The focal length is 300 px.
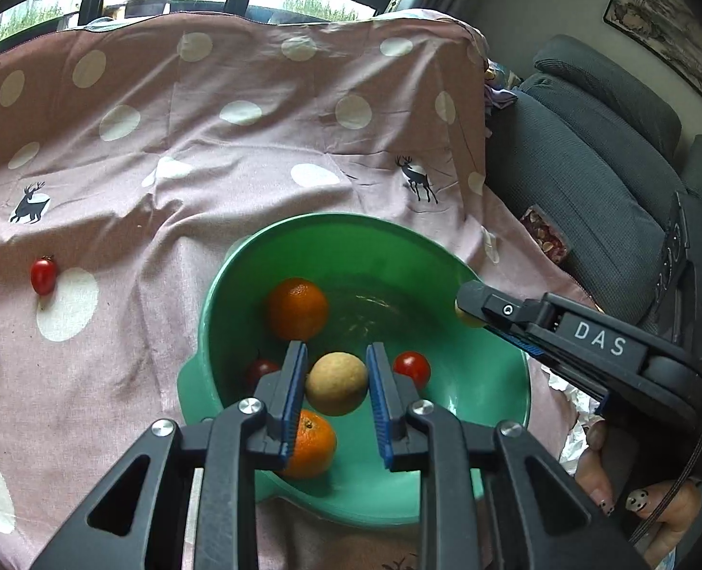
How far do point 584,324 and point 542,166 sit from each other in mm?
651

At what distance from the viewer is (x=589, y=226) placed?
0.464 metres

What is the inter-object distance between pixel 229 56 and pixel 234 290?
471 millimetres

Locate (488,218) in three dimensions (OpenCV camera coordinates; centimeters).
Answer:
(27.9, -13.2, 54.0)

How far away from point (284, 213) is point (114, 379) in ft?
0.715

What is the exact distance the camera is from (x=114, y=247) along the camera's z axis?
0.187 metres

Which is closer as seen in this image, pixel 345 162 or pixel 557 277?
pixel 345 162

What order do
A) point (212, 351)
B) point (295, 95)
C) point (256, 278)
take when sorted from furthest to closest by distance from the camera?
point (295, 95)
point (256, 278)
point (212, 351)

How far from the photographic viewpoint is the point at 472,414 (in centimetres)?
18.8

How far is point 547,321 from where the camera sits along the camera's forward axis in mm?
87

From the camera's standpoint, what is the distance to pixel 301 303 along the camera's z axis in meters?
0.191

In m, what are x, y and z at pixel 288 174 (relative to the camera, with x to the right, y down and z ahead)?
(-0.080, -0.142, 0.355)

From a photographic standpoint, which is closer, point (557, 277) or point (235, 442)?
point (235, 442)

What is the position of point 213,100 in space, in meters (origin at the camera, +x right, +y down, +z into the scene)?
(-0.215, -0.290, 0.356)

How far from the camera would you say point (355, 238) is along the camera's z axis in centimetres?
22.5

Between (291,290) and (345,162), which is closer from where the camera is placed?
(291,290)

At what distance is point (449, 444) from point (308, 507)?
2.39 inches

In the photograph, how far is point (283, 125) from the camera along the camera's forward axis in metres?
0.413

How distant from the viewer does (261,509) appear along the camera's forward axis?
0.107 m

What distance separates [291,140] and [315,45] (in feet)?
0.755

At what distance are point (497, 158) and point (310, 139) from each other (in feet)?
1.426

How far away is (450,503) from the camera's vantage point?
0.150 feet

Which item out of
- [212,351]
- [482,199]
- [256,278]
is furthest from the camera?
[482,199]
